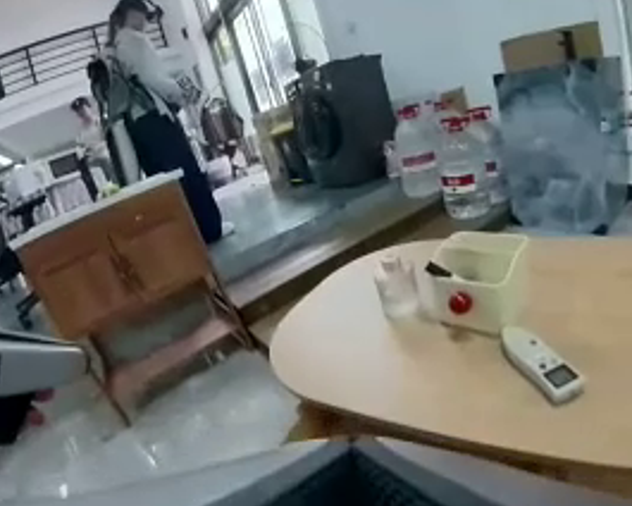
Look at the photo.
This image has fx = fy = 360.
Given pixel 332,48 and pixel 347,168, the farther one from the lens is pixel 332,48.
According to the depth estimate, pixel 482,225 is 1.71 m from the camera.
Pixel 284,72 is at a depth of 4.36 m.
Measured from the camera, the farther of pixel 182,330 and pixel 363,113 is pixel 363,113.
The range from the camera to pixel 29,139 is 5.63 m.
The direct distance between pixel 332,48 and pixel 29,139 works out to 5.95 m.
